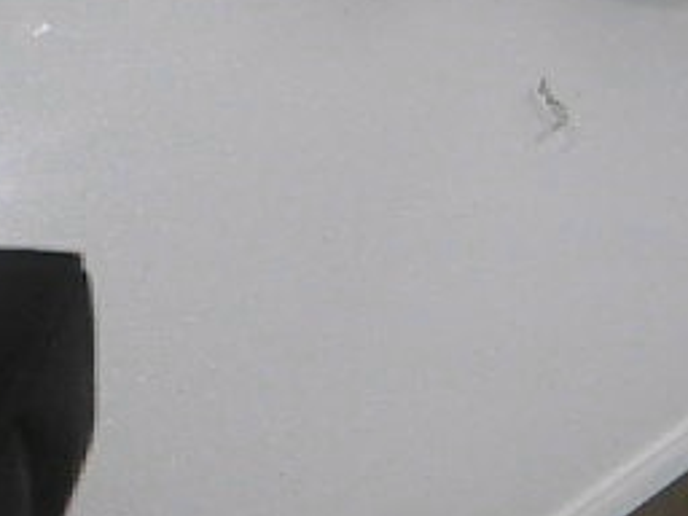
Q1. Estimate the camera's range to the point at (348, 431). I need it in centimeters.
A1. 35.2 centimeters.

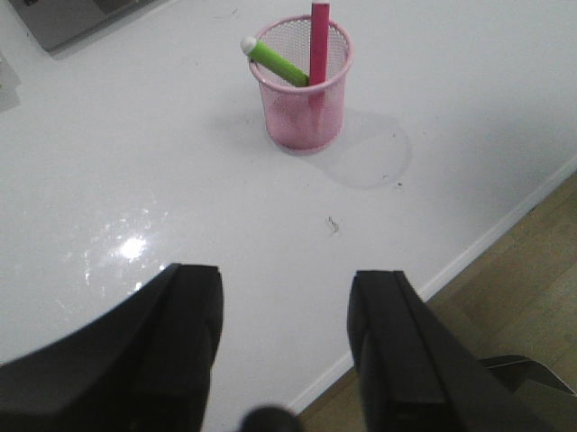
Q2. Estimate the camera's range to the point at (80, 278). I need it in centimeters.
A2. 40.1 centimeters.

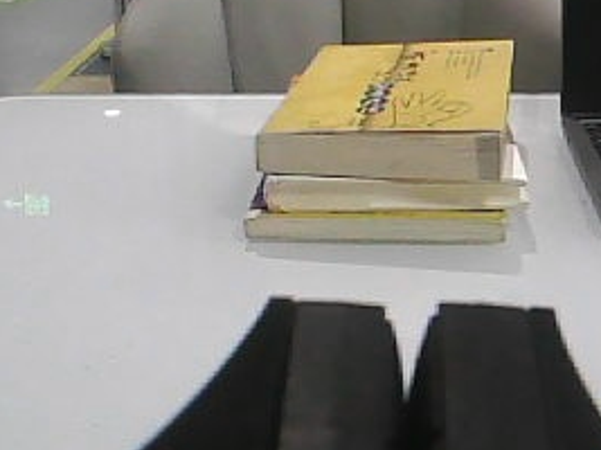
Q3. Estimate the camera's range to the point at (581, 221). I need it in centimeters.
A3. 65.7 centimeters.

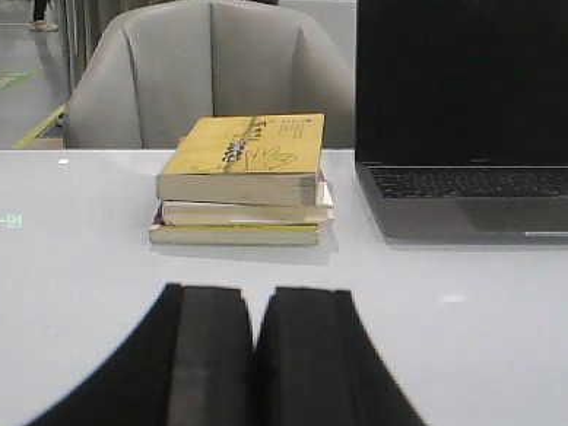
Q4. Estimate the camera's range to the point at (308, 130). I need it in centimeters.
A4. 74.8 centimeters.

